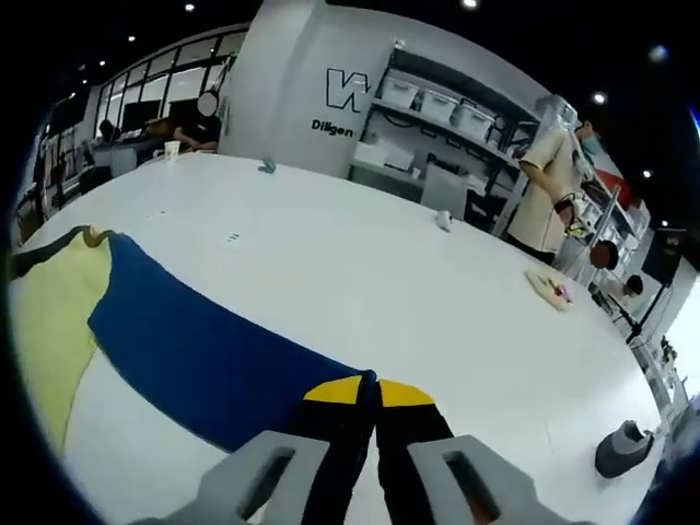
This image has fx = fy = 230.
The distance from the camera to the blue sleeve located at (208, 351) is 6.1 inches.
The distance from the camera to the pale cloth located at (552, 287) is 23.7 inches.
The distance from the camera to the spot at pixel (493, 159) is 79.6 inches.
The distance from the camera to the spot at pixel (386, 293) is 13.2 inches.
